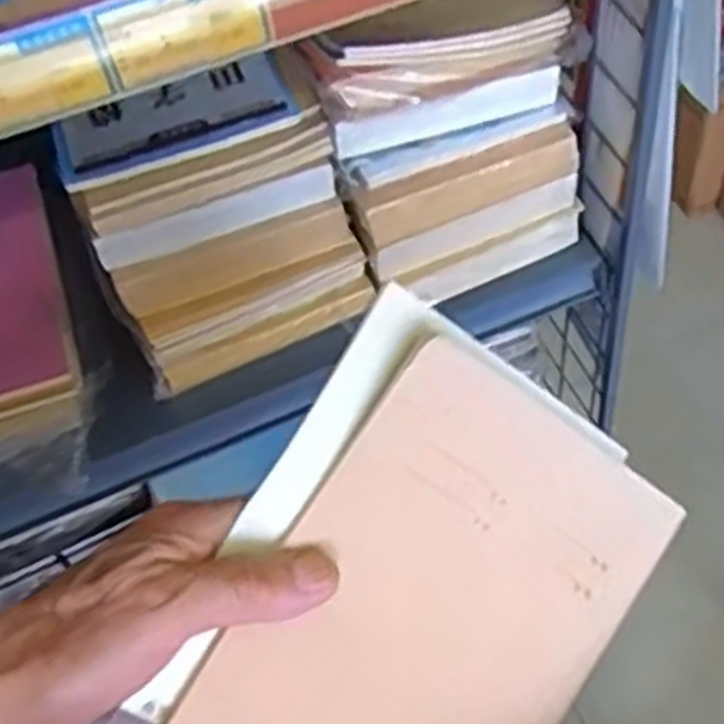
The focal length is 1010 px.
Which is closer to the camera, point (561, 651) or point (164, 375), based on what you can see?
point (561, 651)

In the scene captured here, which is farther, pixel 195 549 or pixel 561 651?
pixel 561 651

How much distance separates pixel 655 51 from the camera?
1.826 feet

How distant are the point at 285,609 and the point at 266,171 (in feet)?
1.071

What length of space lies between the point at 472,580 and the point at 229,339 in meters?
0.313

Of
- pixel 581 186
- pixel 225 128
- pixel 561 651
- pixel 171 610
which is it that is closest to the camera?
pixel 171 610

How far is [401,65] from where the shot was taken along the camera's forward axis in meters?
0.593

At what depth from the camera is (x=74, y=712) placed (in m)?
0.345

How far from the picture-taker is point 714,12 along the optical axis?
1.772 ft

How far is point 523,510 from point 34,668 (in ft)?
0.603

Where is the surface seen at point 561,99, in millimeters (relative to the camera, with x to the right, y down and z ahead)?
(129, -169, 648)

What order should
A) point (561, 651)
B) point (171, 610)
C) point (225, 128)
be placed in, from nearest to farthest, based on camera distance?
point (171, 610)
point (561, 651)
point (225, 128)

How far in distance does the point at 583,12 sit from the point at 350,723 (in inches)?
17.27

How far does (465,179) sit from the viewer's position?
0.647 metres

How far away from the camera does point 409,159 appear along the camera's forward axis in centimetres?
63.7

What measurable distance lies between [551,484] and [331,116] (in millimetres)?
299

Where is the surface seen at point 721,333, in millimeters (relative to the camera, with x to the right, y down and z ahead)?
(618, -50, 1698)

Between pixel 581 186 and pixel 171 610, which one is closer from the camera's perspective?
pixel 171 610

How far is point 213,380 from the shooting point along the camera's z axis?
2.202 feet

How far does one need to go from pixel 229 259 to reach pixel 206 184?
0.054 meters

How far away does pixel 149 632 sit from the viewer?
0.341 meters

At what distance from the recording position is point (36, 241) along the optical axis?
0.702m

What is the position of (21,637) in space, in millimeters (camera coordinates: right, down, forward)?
(-111, 91, 340)
